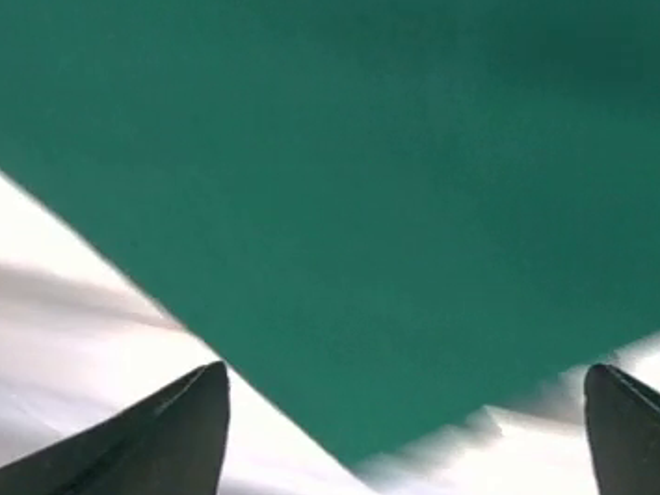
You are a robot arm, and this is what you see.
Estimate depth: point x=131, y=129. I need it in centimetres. about 27 cm
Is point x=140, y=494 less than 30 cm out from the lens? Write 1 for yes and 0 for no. 1
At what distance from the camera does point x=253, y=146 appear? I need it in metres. about 0.25 m
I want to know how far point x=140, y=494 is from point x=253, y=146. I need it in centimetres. about 17 cm
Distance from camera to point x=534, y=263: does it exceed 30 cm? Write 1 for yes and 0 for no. 0
